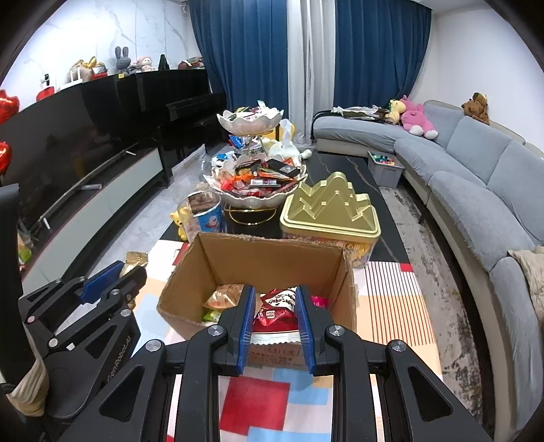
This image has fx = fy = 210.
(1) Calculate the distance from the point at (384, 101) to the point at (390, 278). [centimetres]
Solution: About 257.1 cm apart.
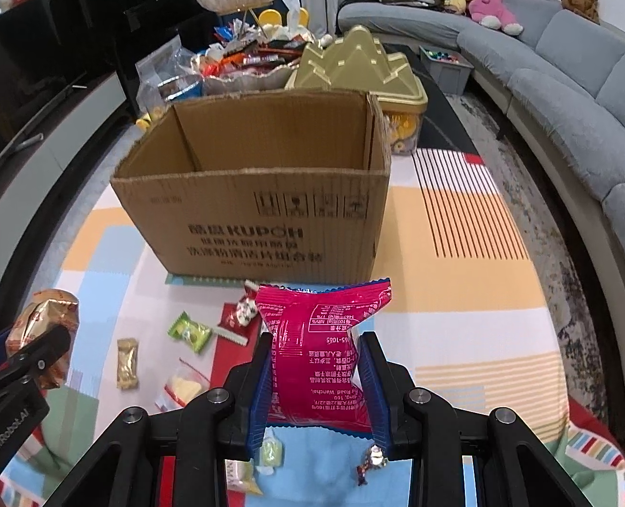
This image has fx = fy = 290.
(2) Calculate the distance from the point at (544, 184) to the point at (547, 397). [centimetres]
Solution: About 115.7 cm apart.
